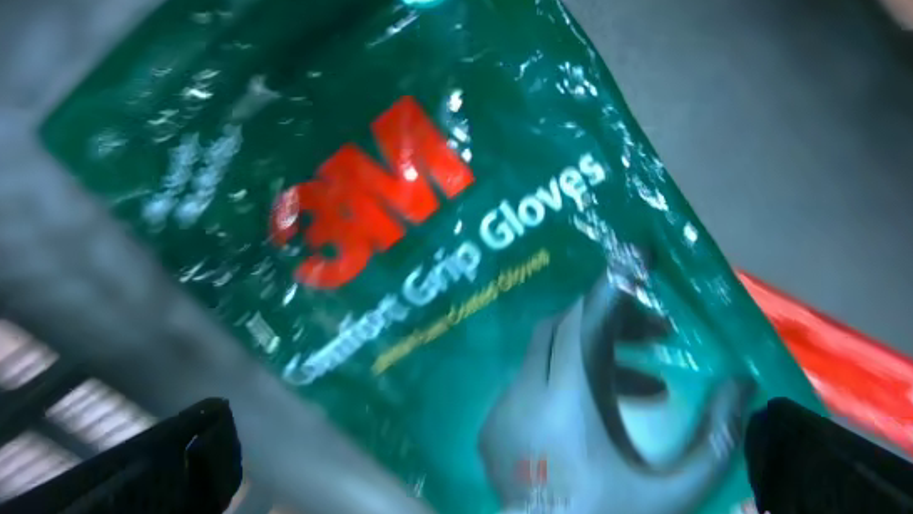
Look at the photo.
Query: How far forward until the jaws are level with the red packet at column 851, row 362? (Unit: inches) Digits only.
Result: 2.8
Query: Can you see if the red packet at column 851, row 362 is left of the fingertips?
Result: No
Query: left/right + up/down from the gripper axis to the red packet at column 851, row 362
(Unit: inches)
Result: right 4.6, then down 1.7
